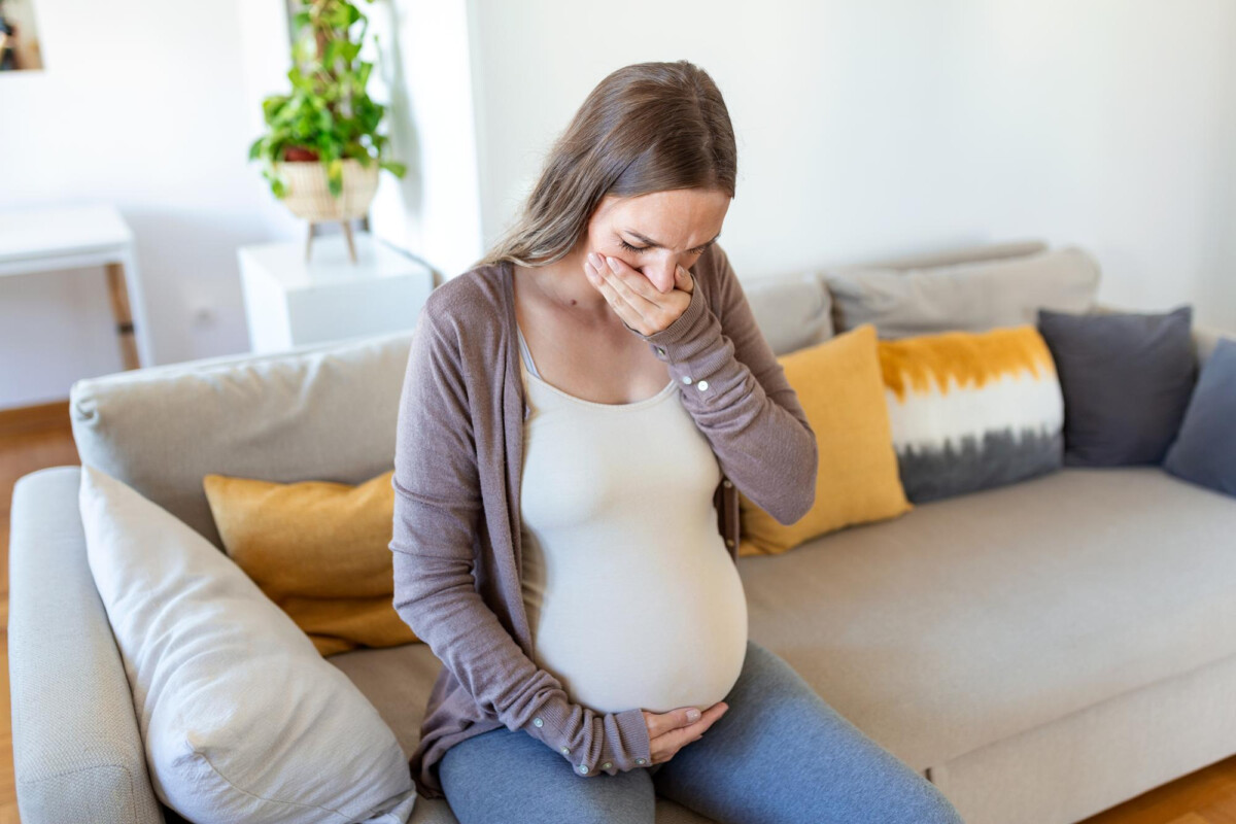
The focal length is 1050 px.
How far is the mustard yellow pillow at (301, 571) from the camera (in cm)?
149.4
